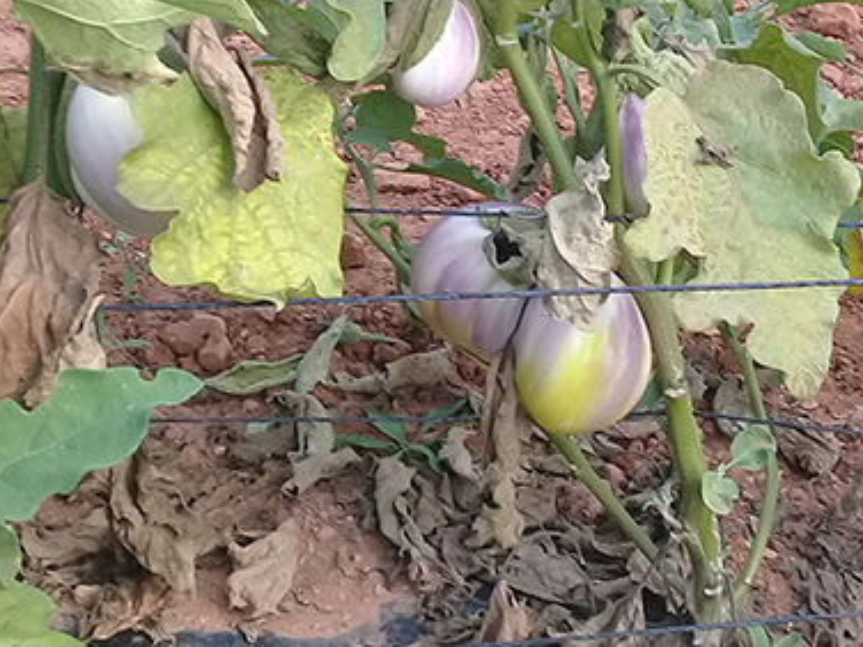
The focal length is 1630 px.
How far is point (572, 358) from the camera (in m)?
1.023
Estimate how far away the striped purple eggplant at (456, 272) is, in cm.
107.7
